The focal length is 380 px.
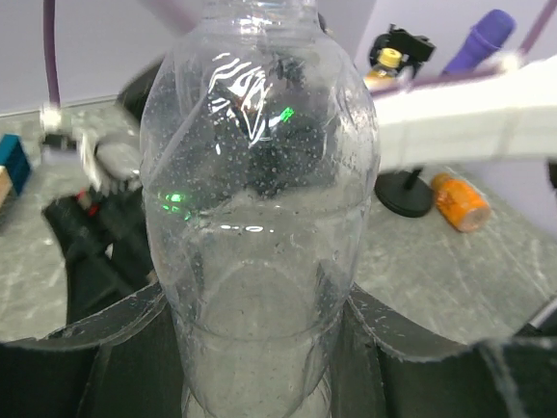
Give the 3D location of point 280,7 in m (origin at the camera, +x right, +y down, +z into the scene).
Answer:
(0.000, -0.039, 0.073)

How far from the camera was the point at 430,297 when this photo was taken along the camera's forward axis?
559mm

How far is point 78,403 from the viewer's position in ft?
0.19

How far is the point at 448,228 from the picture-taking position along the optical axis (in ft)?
2.21

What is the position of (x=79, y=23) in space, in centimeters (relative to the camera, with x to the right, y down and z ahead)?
(-31.8, -29.7, 60.6)

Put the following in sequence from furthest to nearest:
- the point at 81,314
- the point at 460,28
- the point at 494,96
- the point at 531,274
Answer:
the point at 460,28 → the point at 531,274 → the point at 81,314 → the point at 494,96

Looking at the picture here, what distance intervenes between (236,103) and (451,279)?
607 mm

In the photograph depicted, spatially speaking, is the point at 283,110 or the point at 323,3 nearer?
the point at 283,110

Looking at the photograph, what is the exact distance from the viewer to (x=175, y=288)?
8.0 centimetres

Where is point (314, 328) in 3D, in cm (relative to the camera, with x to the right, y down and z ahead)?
(0.8, 2.6, 8.1)

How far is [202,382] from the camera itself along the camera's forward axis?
0.280ft

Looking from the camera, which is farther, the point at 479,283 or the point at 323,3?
the point at 323,3

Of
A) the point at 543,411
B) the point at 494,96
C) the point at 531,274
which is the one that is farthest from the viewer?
the point at 531,274

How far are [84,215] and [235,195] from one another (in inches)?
9.65

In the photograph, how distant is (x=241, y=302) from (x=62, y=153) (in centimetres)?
29.2

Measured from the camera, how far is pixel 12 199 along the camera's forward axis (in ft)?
1.67

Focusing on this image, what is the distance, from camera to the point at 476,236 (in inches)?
26.56

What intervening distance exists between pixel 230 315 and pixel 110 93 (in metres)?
0.76

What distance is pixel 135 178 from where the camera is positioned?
13.01 inches

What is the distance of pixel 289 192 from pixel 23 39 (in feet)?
2.26

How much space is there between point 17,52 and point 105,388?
0.70m

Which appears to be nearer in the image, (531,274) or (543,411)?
(543,411)

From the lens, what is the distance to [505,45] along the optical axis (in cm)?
72.4
